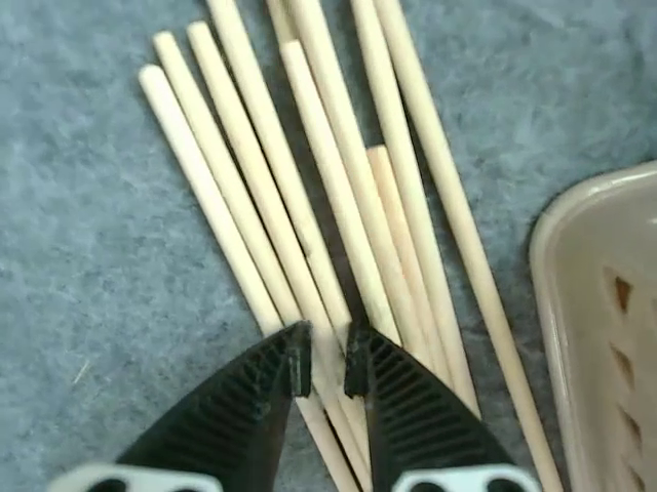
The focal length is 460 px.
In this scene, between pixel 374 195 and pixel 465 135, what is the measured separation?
2.7 cm

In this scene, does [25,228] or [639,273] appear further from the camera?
[25,228]

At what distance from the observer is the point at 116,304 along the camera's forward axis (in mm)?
124

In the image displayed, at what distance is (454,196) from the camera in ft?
0.375

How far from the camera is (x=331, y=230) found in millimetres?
119

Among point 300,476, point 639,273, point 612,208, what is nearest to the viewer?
point 639,273

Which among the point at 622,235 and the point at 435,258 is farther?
the point at 435,258

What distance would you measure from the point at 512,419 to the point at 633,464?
0.040 meters

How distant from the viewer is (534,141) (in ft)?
0.374

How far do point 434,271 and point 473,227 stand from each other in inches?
0.59

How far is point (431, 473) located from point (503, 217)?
0.225 feet

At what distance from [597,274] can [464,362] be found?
0.045 m

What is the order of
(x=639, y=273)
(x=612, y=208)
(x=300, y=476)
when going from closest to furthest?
1. (x=639, y=273)
2. (x=612, y=208)
3. (x=300, y=476)

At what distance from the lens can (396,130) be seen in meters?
0.109

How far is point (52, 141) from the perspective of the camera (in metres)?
0.110

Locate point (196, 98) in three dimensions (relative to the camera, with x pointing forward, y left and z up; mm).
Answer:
(106, 33, 34)

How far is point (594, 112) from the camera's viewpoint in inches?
4.41

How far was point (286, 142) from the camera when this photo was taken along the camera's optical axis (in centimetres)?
11.0

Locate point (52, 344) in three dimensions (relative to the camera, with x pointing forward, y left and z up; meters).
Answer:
(0.126, 0.078, -0.027)

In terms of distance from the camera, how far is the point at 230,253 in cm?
11.7

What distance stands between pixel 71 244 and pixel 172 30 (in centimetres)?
5.9

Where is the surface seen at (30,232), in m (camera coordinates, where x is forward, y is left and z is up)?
(0.117, 0.078, 0.004)

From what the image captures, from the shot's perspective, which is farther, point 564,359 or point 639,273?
point 564,359
